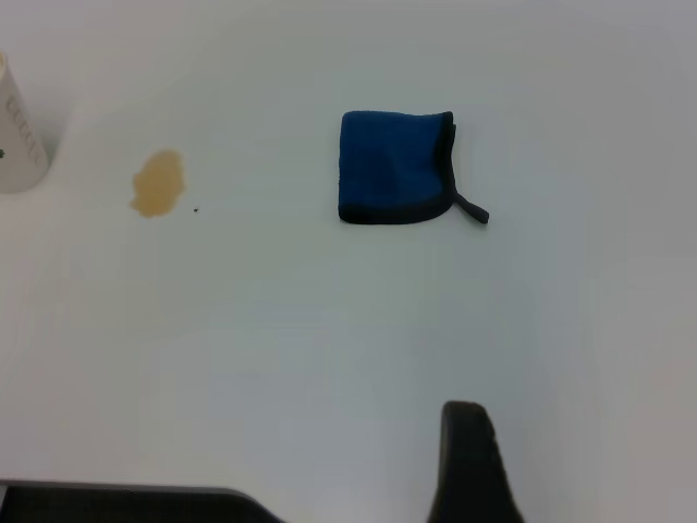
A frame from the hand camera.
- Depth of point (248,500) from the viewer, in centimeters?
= 46.0
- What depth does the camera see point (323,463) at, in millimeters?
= 471
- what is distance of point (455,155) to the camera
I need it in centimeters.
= 61.8
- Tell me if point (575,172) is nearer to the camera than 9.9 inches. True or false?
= False.
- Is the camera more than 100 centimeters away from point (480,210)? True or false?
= False.
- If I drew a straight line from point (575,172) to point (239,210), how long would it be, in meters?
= 0.305
